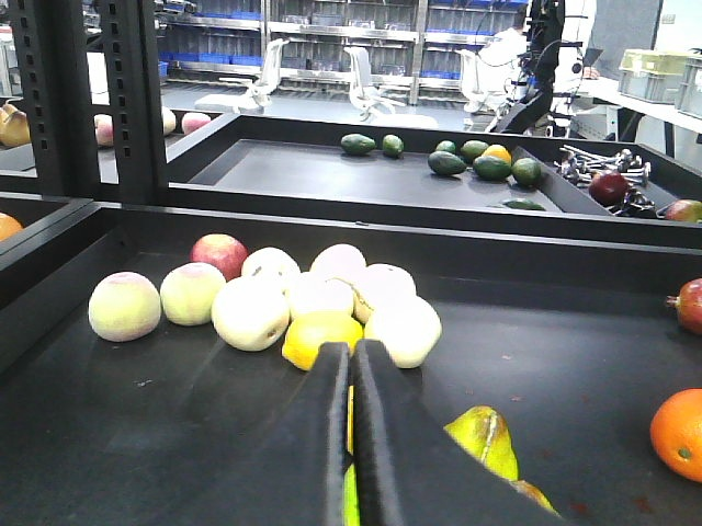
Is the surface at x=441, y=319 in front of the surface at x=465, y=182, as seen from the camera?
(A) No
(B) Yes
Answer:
B
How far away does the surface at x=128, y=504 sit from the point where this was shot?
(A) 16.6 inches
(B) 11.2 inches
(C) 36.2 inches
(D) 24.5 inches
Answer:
A
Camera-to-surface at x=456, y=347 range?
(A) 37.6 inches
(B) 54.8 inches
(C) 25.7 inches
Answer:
C
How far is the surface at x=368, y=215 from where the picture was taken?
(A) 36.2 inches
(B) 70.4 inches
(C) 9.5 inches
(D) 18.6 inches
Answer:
A
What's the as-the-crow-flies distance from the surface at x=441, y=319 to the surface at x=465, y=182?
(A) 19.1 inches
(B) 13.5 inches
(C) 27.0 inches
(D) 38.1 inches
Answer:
C
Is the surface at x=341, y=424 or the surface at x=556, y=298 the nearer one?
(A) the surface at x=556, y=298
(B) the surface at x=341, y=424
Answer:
B
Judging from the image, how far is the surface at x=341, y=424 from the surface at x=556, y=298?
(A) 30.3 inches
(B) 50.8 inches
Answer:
A
